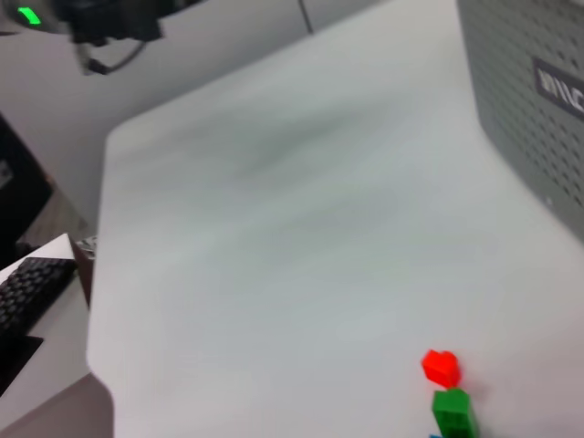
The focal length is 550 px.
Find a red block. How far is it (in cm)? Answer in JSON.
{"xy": [441, 365], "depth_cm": 28.1}
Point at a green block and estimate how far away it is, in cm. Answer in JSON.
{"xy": [451, 405], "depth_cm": 24.8}
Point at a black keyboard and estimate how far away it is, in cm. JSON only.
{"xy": [39, 280], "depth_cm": 82.4}
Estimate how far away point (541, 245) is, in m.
0.33
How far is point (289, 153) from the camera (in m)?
0.51
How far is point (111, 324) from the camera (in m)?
0.42
